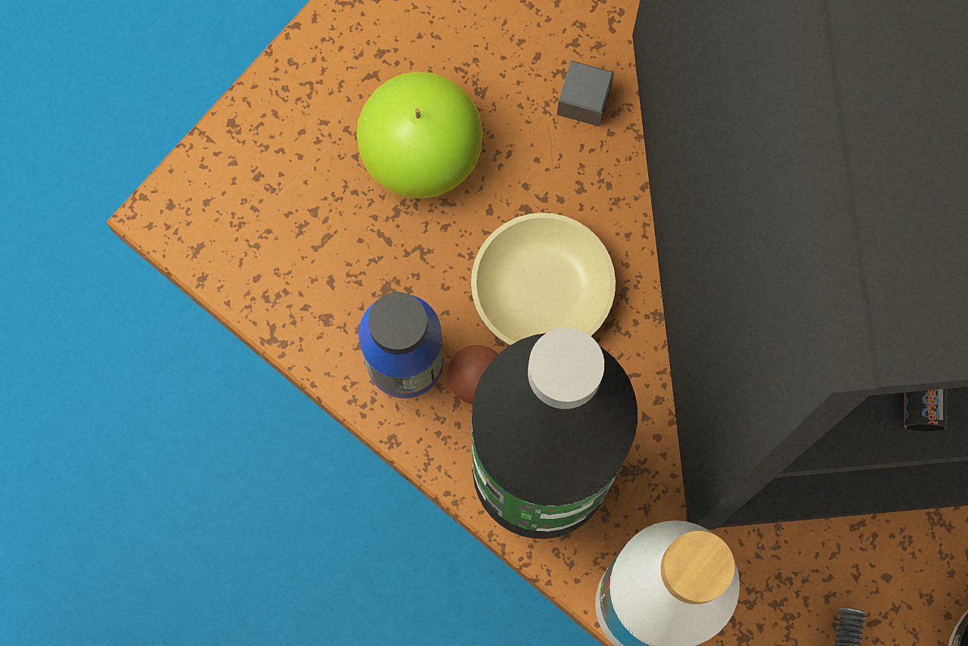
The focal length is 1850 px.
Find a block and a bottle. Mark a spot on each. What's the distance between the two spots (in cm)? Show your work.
Block: at (584, 93), depth ≈ 104.9 cm
Bottle: at (550, 432), depth ≈ 79.5 cm
Offset in the image plane ≈ 17.9 cm
Depth offset = 104.9 − 79.5 = 25.4 cm
Total distance = √(offset in the image plane² + depth offset²) = √(17.9² + 25.4²) = 31.1 cm
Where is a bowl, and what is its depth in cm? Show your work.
Pixel: (542, 277)
Edge pixels: (471, 284), (613, 268)
Size in pixels = √((613 − 471)² + (284 − 268)²) = 143 px
Physical size ≈ 8.0 cm
Distance = focal length × physical size / size in pixels = 1850 × 8.0 / 143 = 103.5 cm
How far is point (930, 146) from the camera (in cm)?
62.7
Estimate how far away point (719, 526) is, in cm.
101.2
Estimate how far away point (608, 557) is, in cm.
101.7
